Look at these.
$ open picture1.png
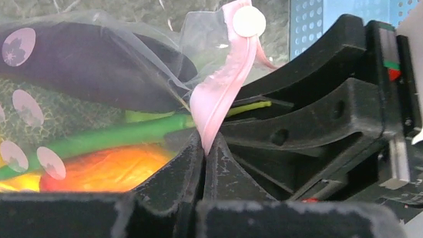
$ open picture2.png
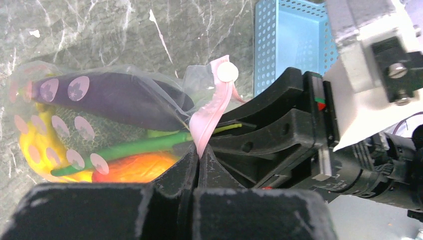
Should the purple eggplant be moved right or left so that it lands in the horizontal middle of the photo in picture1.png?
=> right
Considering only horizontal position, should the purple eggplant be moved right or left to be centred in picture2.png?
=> right
